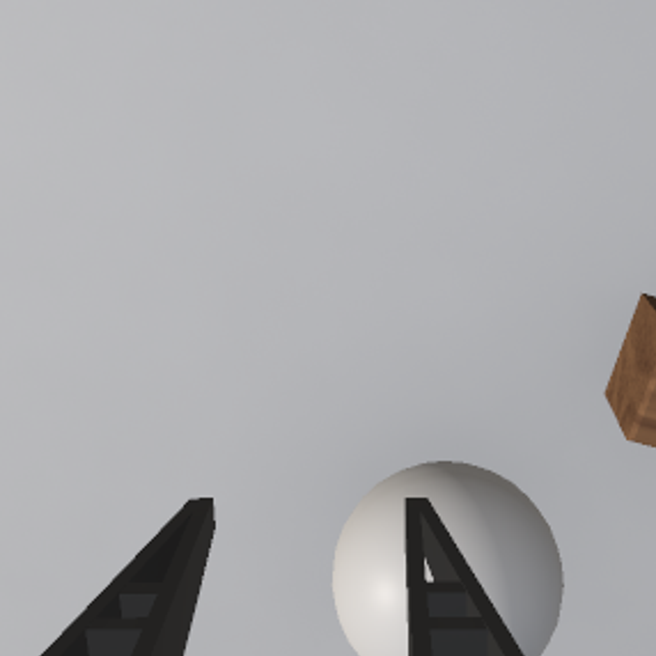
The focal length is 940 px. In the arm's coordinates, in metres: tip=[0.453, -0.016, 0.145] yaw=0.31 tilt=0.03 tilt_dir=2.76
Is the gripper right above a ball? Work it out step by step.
Ball: pixel (482, 535)
Going straight down, the gripper lands at: (354, 268)
Offset right in the picture ≈ 0.029 m
Offset up in the picture ≈ -0.046 m
Picture right, in the arm's axes = (cos(yaw), sin(yaw)) = (cos(0.31), sin(0.31)) = (0.952, 0.305)
Picture up, in the arm's axes = (-sin(yaw), cos(yaw)) = (-0.305, 0.952)
Move = offset right × picture right + offset up × picture up = 0.029 × (0.952, 0.305) + (-0.046) × (-0.305, 0.952) = (0.042, -0.035) m
New position = tip + move = (0.453, -0.016) + (0.042, -0.035) = (0.495, -0.051) m
Distance to move = √(0.042² + (-0.035)²) = 0.055 m
Lined up (within 0.02 m)? 0.055 ≥ 0.02, so no
